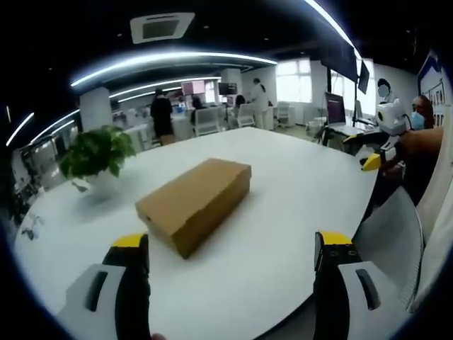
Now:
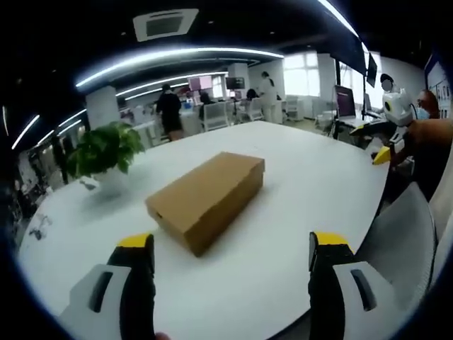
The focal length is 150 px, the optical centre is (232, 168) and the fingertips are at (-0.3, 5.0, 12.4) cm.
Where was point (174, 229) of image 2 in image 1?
[162, 232]
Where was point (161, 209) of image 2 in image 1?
[150, 212]
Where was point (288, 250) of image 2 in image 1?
[276, 252]
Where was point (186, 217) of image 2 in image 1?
[174, 220]
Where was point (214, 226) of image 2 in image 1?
[200, 229]
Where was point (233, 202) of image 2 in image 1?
[219, 207]
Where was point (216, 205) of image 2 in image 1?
[203, 209]
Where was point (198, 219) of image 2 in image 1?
[185, 223]
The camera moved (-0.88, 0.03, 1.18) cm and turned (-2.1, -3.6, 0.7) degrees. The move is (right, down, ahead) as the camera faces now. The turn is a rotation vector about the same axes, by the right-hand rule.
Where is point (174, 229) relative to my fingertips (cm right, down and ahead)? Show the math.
Same point in image 1: (162, 232)
Lens distortion: too large to triangulate
Depth ≈ 23.7 cm
Right of the camera ≈ -10.2 cm
Down from the camera ≈ 10.8 cm
From the fingertips = (right, down, depth) - fingertips = (-10.2, 10.8, 23.7) - (-0.3, 5.0, 12.4) = (-9.9, 5.8, 11.3) cm
Would closing now pinch that exact spot? no
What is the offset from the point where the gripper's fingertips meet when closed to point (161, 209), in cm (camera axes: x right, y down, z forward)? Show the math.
Same point in image 1: (150, 212)
Lens distortion: too large to triangulate
Depth ≈ 27.0 cm
Right of the camera ≈ -14.1 cm
Down from the camera ≈ 8.1 cm
From the fingertips = (right, down, depth) - fingertips = (-14.1, 8.1, 27.0) - (-0.3, 5.0, 12.4) = (-13.8, 3.1, 14.6) cm
Would closing now pinch that exact spot? no
